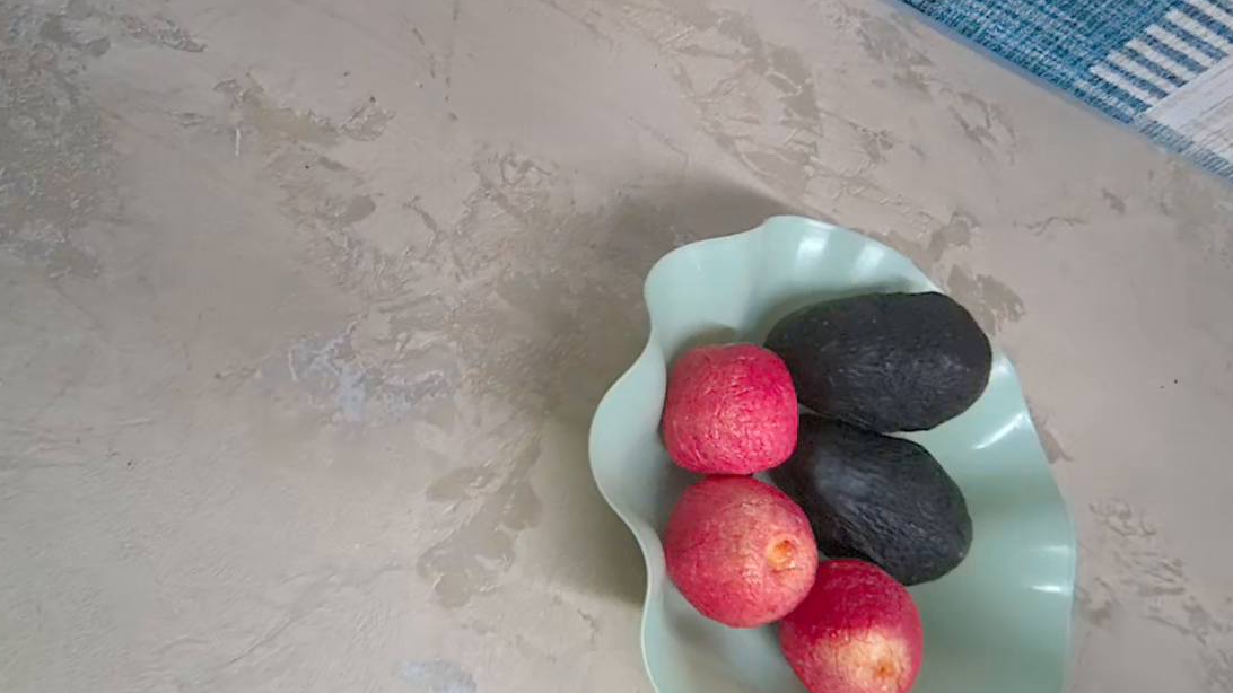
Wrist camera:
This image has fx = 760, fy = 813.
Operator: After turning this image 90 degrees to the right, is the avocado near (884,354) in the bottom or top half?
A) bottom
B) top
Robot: A
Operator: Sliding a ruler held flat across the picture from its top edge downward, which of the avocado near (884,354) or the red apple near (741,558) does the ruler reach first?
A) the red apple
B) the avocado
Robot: B
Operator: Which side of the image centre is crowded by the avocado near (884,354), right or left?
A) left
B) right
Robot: B
